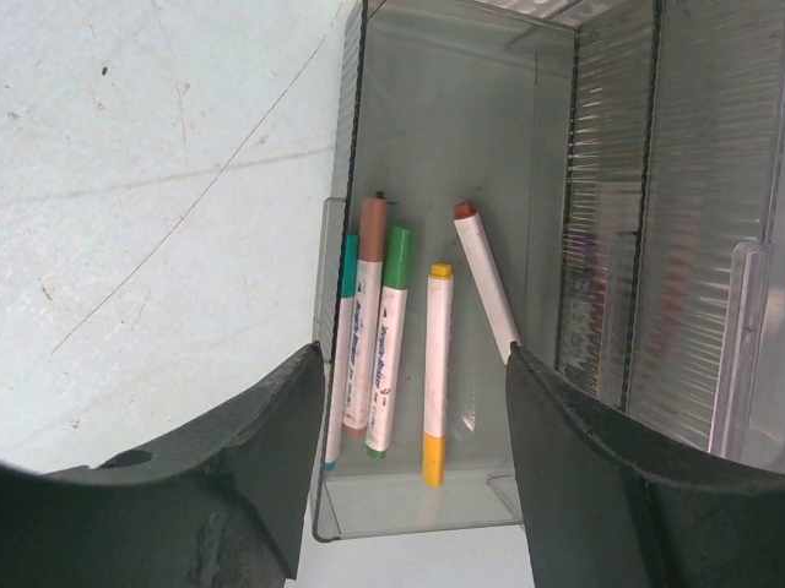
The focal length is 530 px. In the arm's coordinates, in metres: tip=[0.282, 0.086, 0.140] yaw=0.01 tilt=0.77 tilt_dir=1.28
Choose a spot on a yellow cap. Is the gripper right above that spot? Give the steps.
Yellow cap: at (432, 441)
Spot straight below the gripper: (349, 291)
Gap right in the image ≈ 0.047 m
Gap up in the image ≈ -0.087 m
Image right, in the arm's axes = (cos(yaw), sin(yaw)) = (cos(0.01), sin(0.01)) = (1.000, 0.010)
Image up, in the arm's axes = (-sin(yaw), cos(yaw)) = (-0.010, 1.000)
Move = gap right × image right + gap up × image up = 0.047 × (1.000, 0.010) + (-0.087) × (-0.010, 1.000) = (0.048, -0.087) m
Goal = tip + move = (0.282, 0.086) + (0.048, -0.087) = (0.330, -0.001) m
Distance to move = √(0.048² + (-0.087)²) = 0.099 m
Lined up (within 0.02 m)? 0.099 ≥ 0.02, so no
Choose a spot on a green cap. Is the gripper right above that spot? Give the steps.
Green cap: at (399, 248)
Spot straight below the gripper: (349, 291)
Gap right in the image ≈ 0.025 m
Gap up in the image ≈ 0.021 m
Image right, in the arm's axes = (cos(yaw), sin(yaw)) = (cos(0.01), sin(0.01)) = (1.000, 0.010)
Image up, in the arm's axes = (-sin(yaw), cos(yaw)) = (-0.010, 1.000)
Move = gap right × image right + gap up × image up = 0.025 × (1.000, 0.010) + 0.021 × (-0.010, 1.000) = (0.025, 0.021) m
Goal = tip + move = (0.282, 0.086) + (0.025, 0.021) = (0.307, 0.107) m
Distance to move = √(0.025² + 0.021²) = 0.033 m
Lined up (within 0.02 m)? 0.033 ≥ 0.02, so no
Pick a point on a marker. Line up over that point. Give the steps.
Marker: at (439, 282)
Spot straight below the gripper: (349, 291)
Gap right in the image ≈ 0.047 m
Gap up in the image ≈ 0.004 m
Image right, in the arm's axes = (cos(yaw), sin(yaw)) = (cos(0.01), sin(0.01)) = (1.000, 0.010)
Image up, in the arm's axes = (-sin(yaw), cos(yaw)) = (-0.010, 1.000)
Move = gap right × image right + gap up × image up = 0.047 × (1.000, 0.010) + 0.004 × (-0.010, 1.000) = (0.047, 0.004) m
Goal = tip + move = (0.282, 0.086) + (0.047, 0.004) = (0.329, 0.090) m
Distance to move = √(0.047² + 0.004²) = 0.047 m
Already lined up (within 0.02 m)? 0.047 ≥ 0.02, so no
